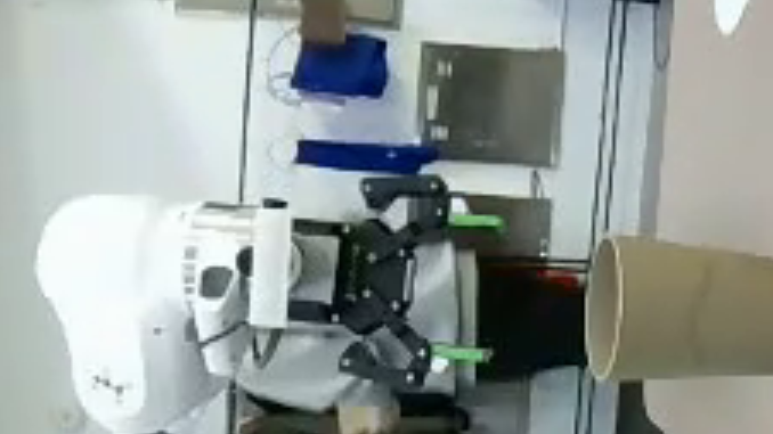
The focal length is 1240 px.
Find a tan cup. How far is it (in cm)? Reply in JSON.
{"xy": [668, 309], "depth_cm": 67.9}
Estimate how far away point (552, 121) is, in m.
4.34
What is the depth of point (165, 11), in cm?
407.8
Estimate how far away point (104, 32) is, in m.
4.06
